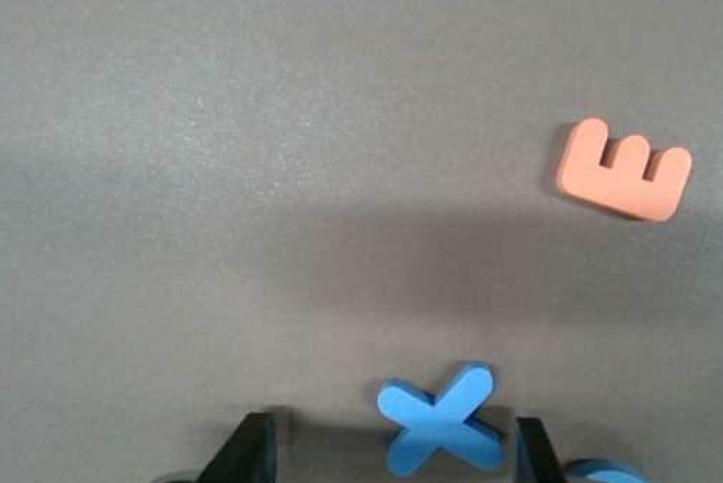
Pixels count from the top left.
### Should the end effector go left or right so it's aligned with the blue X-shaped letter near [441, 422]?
right

